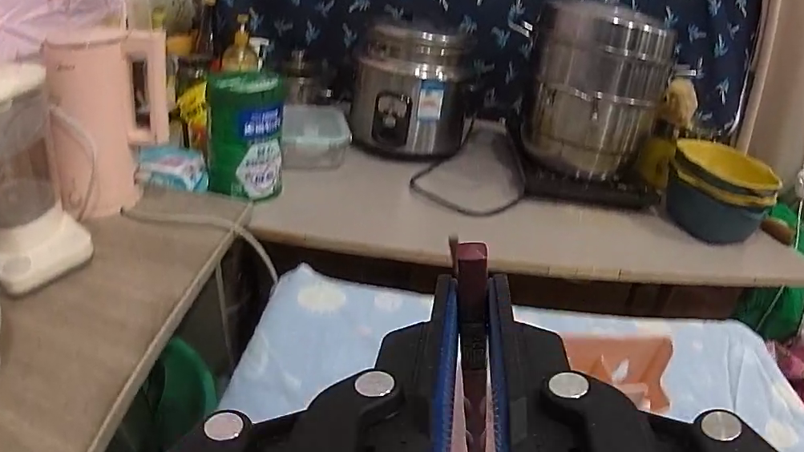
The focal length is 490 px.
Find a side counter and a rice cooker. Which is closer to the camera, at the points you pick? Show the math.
Side counter: at (70, 361), depth ≈ 31.4 cm
Rice cooker: at (411, 97), depth ≈ 91.3 cm
Depths: 31.4 < 91.3
Closer to the camera: side counter
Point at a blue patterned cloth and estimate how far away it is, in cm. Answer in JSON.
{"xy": [327, 329], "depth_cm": 51.6}
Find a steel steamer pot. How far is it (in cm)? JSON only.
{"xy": [599, 101], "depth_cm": 84.6}
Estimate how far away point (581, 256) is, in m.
0.75
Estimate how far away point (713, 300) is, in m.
0.91
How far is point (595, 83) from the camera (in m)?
0.85
